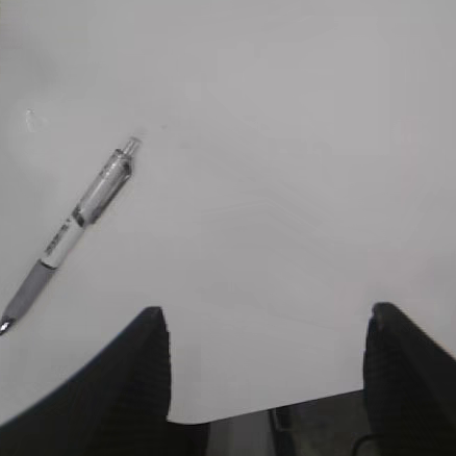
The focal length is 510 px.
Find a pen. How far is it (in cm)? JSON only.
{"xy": [118, 170], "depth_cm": 31.5}
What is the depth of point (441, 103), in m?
0.330
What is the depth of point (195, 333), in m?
0.333
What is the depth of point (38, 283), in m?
0.317
